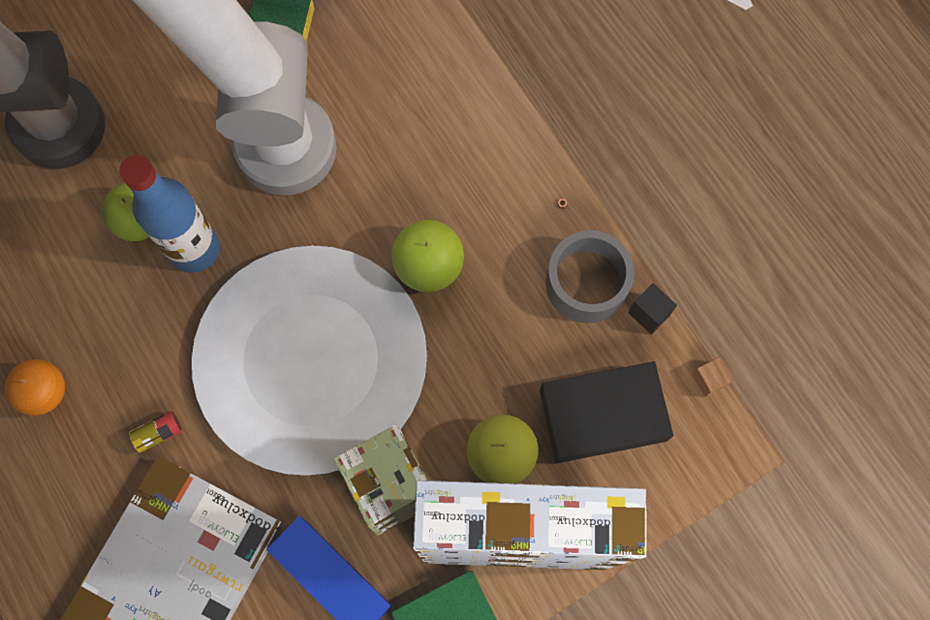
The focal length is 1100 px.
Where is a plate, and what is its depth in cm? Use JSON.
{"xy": [307, 357], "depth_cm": 122.4}
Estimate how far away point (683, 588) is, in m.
1.993
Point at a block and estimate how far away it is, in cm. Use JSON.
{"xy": [652, 308], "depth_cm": 119.4}
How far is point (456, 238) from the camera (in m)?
1.207
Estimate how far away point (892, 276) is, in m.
2.149
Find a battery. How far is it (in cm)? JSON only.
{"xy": [155, 431], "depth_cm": 118.0}
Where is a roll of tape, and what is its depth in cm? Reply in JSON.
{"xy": [600, 247], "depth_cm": 123.9}
